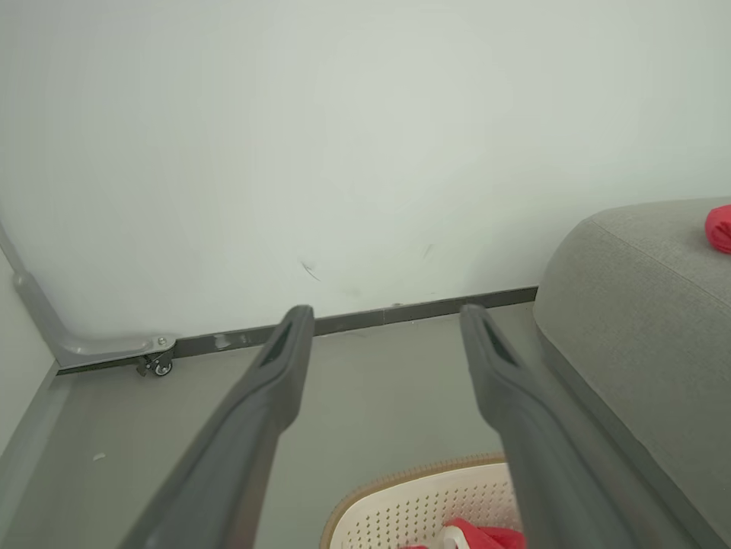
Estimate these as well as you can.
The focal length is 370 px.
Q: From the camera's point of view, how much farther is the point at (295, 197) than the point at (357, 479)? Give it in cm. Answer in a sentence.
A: The point at (295, 197) sits 13.8 cm further back.
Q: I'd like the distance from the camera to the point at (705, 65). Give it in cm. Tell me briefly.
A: Somewhere near 69.7 cm.
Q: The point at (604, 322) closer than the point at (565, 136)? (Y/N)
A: Y.
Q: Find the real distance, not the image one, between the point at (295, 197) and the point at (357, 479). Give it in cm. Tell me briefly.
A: Looks like 50.1 cm.
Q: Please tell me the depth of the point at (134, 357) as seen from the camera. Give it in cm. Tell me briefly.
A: Approximately 75.4 cm.
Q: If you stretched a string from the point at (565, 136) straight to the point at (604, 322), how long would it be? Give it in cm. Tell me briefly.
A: Somewhere around 41.7 cm.
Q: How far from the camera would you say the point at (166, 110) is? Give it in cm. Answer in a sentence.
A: That's 60.5 cm.
